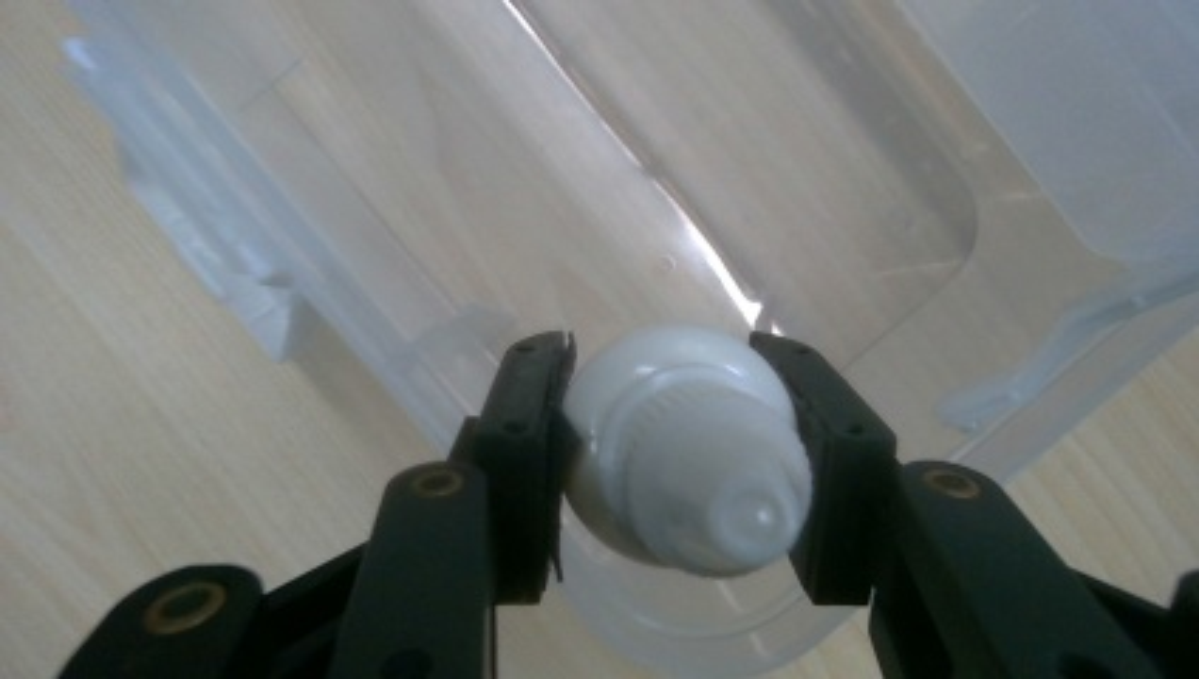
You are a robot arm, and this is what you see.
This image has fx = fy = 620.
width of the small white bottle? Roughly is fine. ~28mm
